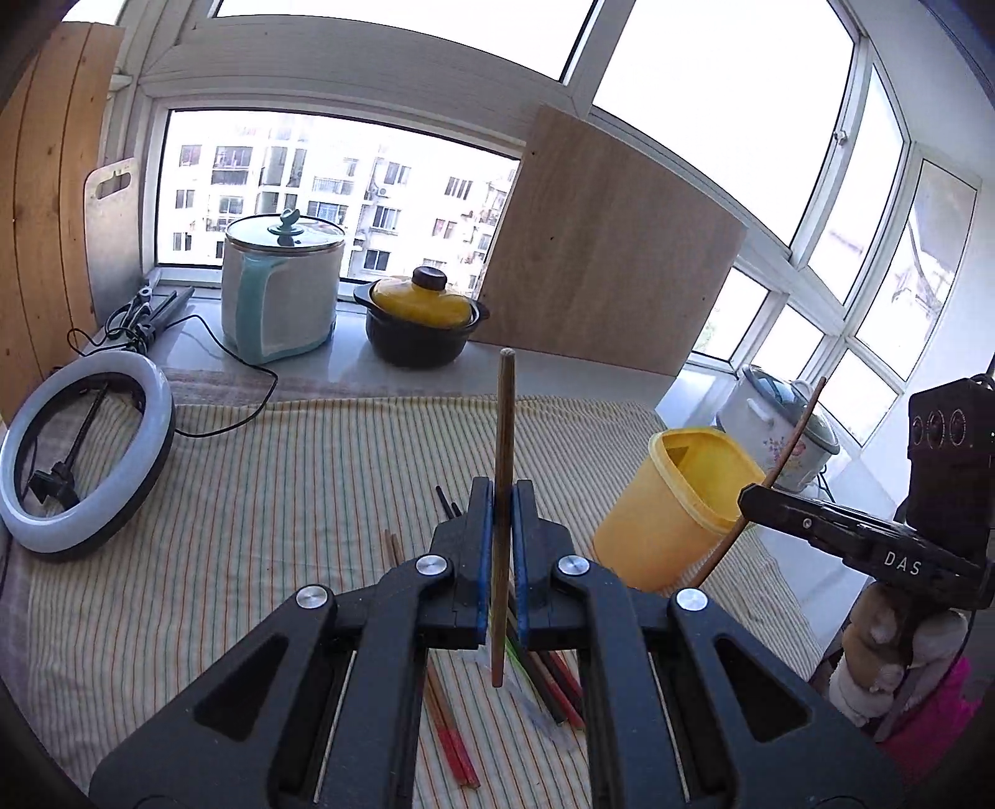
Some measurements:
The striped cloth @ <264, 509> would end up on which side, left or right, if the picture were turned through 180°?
Right
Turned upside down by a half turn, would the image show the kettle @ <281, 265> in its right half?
Yes
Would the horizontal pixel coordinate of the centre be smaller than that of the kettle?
No
